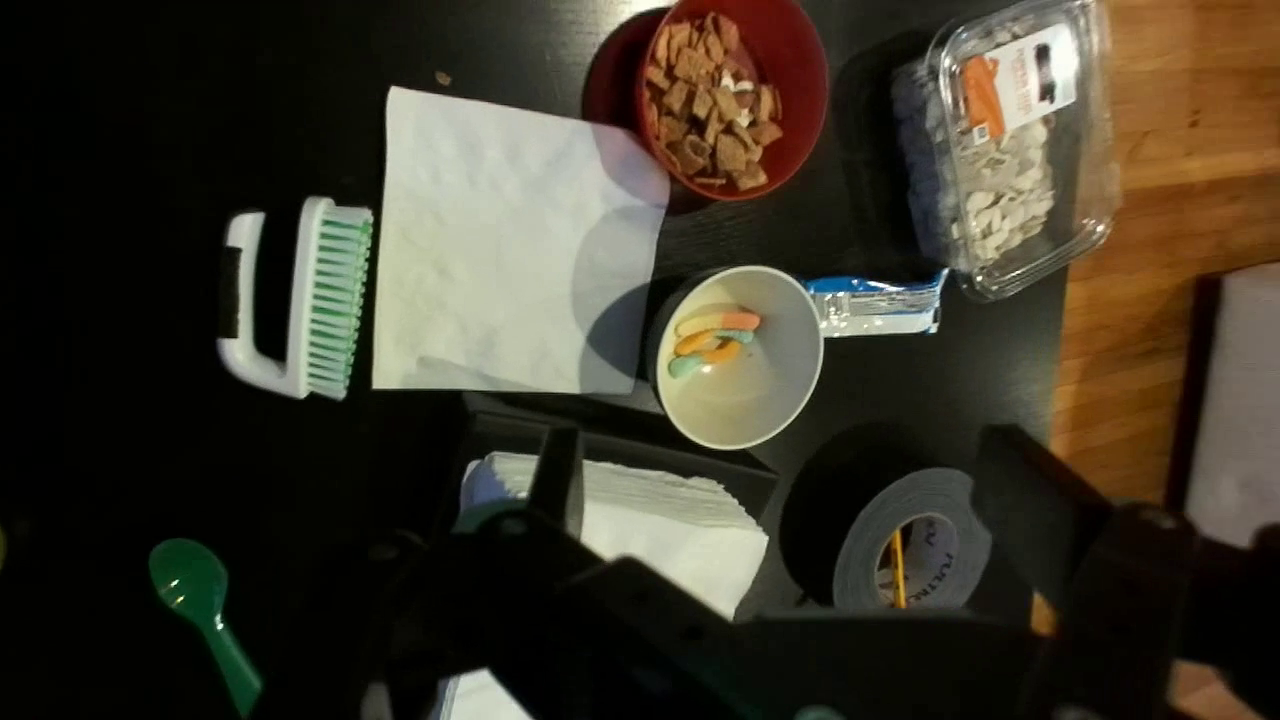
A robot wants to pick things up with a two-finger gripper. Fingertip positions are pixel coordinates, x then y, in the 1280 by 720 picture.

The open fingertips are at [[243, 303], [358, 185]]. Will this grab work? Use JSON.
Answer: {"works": false, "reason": "slips"}

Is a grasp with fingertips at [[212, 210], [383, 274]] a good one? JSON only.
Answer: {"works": true}

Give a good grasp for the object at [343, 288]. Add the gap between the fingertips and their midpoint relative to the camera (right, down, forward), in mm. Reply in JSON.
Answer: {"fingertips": [[198, 278], [380, 304]], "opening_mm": 88, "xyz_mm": [-187, -39, 390]}

